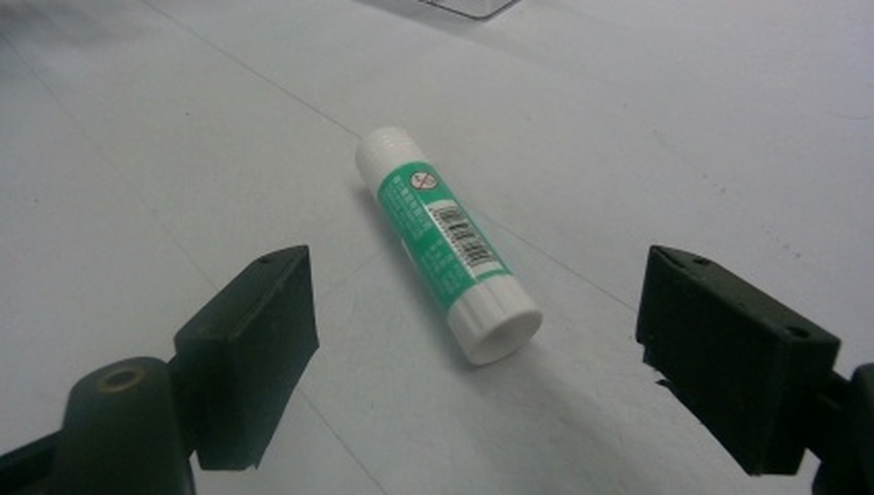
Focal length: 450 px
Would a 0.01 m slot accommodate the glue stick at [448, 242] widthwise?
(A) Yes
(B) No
B
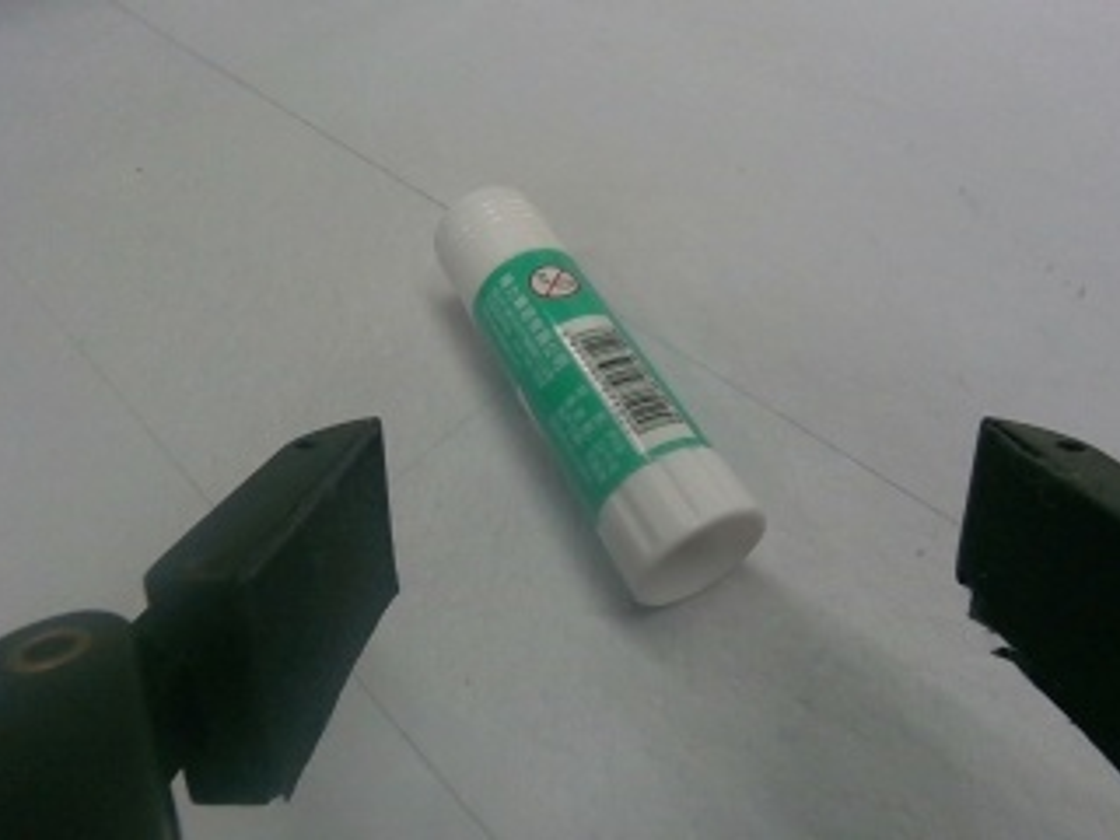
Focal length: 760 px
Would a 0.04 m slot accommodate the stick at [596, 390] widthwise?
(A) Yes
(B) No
A
